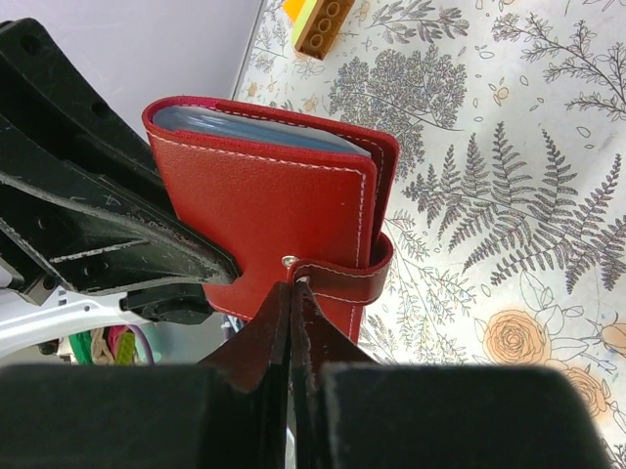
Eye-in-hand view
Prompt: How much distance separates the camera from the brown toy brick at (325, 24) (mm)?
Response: About 411 mm

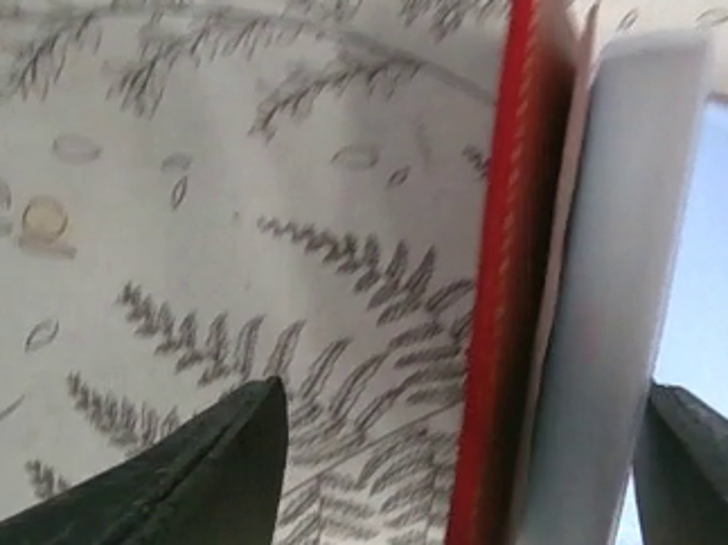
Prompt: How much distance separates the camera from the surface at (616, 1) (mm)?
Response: About 195 mm

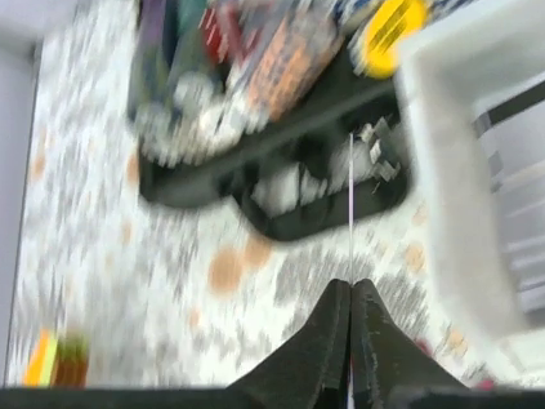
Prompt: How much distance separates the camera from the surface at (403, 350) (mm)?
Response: About 90 mm

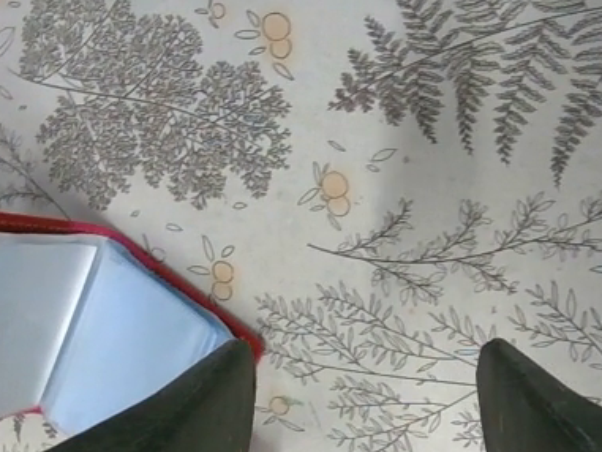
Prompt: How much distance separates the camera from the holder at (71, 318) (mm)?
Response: About 302 mm

